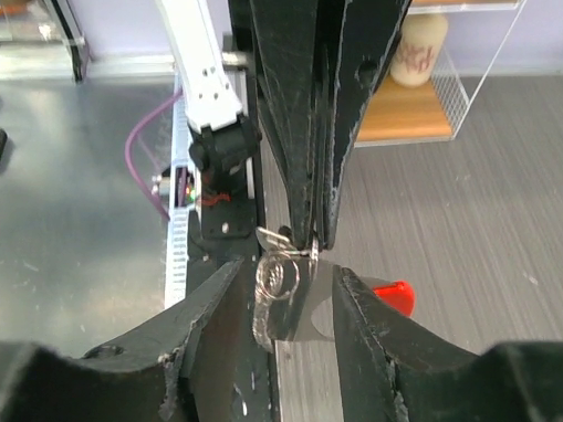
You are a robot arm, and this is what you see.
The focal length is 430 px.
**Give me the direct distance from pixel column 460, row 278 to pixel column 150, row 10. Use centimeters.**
65.9 centimetres

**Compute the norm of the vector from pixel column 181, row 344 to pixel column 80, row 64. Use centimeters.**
82.8 centimetres

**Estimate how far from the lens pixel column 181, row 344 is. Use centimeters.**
7.8 centimetres

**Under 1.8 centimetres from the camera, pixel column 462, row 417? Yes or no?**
no

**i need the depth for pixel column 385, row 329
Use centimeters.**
8.6 centimetres

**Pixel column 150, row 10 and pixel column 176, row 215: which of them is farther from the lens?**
pixel column 150, row 10

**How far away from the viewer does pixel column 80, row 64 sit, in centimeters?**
77.9 centimetres

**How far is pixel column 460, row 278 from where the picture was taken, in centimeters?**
60.1 centimetres

